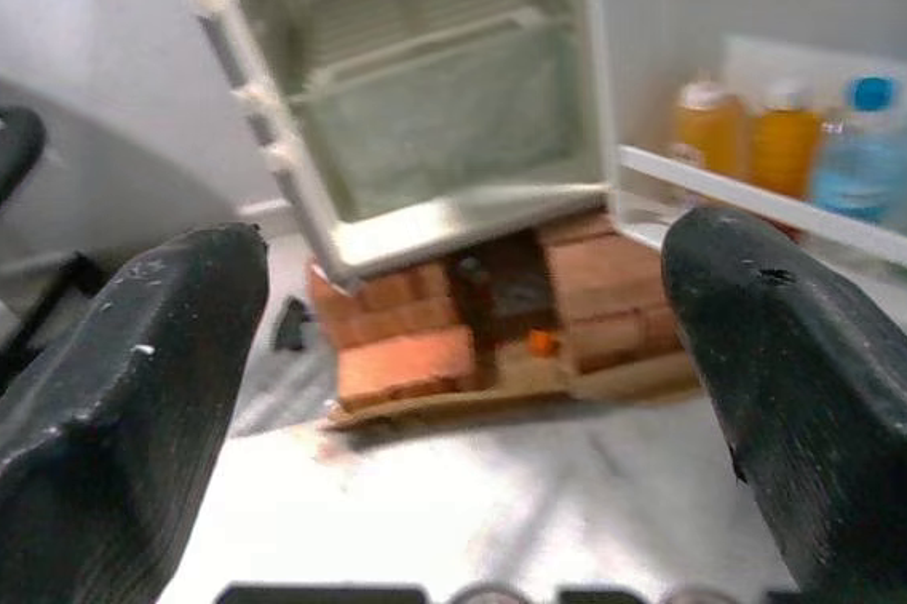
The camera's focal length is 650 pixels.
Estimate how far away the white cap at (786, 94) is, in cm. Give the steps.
Actual size ~ 4.1 cm
Endpoints: (764, 94), (810, 94)
Size in pixels = 810 - 764 = 46 px
Depth = focal length * actual size / size in pixels = 650 * 4.1 / 46 = 57.9 cm
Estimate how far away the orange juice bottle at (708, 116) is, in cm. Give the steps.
Actual size ~ 8.7 cm
Endpoints: (708, 80), (708, 170)
Size in pixels = 170 - 80 = 90 px
Depth = focal length * actual size / size in pixels = 650 * 8.7 / 90 = 62.8 cm
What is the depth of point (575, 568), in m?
0.768
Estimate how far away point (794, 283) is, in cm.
7.1
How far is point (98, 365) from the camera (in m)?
0.061
